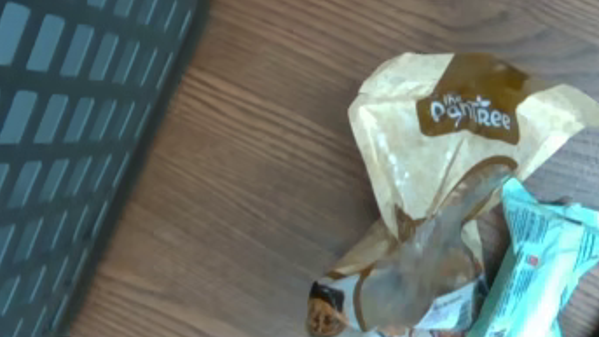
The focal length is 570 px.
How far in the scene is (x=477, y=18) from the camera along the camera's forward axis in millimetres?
368

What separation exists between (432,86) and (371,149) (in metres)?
0.046

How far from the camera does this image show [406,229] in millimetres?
307

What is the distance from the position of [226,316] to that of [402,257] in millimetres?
172

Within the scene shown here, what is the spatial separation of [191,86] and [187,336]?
0.607ft

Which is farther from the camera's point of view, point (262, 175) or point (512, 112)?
point (262, 175)

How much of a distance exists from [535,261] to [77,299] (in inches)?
12.83

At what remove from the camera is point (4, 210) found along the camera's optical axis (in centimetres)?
29.2

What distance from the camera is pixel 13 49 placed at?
0.816ft

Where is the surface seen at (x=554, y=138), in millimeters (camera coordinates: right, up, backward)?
(159, 19, -335)

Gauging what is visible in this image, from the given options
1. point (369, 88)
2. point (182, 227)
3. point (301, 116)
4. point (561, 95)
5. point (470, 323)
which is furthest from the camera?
point (182, 227)

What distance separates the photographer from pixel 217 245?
427 millimetres

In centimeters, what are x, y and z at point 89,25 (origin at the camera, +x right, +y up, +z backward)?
(-9.8, 6.8, -28.6)

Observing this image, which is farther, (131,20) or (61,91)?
(131,20)

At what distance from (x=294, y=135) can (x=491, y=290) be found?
0.565ft

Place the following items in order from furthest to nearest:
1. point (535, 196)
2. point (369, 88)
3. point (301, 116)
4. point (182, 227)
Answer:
point (182, 227)
point (301, 116)
point (535, 196)
point (369, 88)

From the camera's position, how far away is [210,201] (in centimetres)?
42.8

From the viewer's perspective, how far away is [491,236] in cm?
36.4

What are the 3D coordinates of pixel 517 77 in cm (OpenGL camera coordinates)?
(12.5, 5.2, -31.2)

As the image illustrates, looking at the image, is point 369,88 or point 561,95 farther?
point 561,95

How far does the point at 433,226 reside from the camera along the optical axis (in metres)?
0.302

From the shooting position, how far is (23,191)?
299 millimetres

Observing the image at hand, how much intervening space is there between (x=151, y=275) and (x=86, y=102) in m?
0.174
